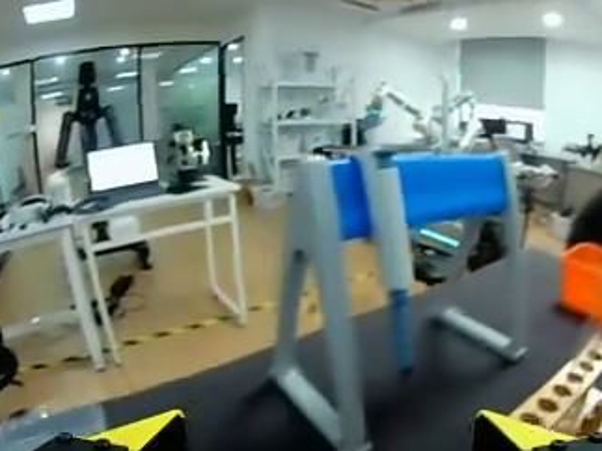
Q1. Is the point at (172, 45) more than 110 in from where the picture was taken?
a. Yes
b. No
A1. a. Yes

Q2. What's the difference between how far the point at (530, 284) is and how far the point at (10, 442) is from the camera?
a. 7.3 in
b. 34.7 in
c. 75.5 in
d. 15.9 in
A2. d. 15.9 in

Q3. distance from camera to the point at (198, 315)?
a. 182.9 in
b. 85.7 in
A3. b. 85.7 in

Q4. depth of the point at (429, 161)
a. 15.0 in
b. 10.0 in
c. 33.7 in
d. 22.5 in
A4. a. 15.0 in

Q5. What distance is the point at (330, 62) from the camera at?
a. 111.1 in
b. 196.4 in
A5. b. 196.4 in

Q6. If I'm looking through this camera, how far away is the point at (440, 164)?
a. 28.2 in
b. 8.3 in
c. 15.3 in
A6. c. 15.3 in

Q7. Measure the point at (530, 284) to the point at (429, 161), straight line.
a. 18.9 in
b. 30.9 in
A7. a. 18.9 in

